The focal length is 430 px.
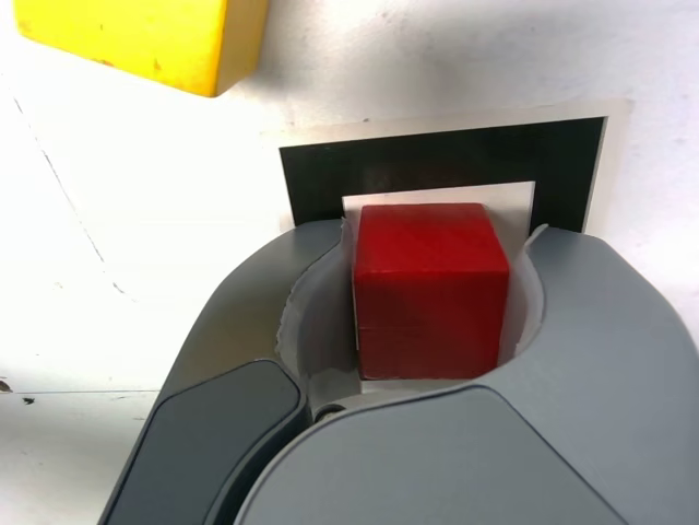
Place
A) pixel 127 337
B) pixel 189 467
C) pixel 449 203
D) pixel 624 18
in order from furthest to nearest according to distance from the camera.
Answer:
pixel 127 337, pixel 449 203, pixel 624 18, pixel 189 467

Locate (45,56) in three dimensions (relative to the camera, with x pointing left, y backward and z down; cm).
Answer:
(8.8, -12.4, -6.1)

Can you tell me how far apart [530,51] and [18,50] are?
14.6 cm

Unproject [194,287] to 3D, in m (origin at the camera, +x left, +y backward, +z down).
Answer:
(0.059, -0.167, 0.009)

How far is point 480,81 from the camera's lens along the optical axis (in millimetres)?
120

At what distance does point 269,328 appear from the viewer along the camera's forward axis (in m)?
0.081

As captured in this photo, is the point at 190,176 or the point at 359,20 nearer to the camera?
the point at 359,20

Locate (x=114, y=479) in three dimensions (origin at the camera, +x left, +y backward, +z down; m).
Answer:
(0.138, -0.251, 0.128)

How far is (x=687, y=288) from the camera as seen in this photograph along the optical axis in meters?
0.152

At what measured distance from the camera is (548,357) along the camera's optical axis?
2.58 inches

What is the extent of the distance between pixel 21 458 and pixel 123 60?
0.872 ft

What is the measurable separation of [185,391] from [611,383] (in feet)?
0.217

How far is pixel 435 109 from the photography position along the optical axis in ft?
0.409

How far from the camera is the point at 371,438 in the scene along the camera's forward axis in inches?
2.25

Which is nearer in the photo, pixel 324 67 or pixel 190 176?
pixel 324 67

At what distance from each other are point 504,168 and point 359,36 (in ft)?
0.192

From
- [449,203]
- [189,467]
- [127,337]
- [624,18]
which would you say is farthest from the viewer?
[127,337]

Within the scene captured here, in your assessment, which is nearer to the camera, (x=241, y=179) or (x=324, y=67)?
(x=324, y=67)

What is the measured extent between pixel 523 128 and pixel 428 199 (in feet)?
0.115

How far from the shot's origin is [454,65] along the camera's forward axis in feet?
0.387

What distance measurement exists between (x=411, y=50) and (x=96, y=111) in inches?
3.84

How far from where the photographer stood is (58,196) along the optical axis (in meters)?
0.149

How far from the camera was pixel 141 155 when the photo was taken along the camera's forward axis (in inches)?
5.47
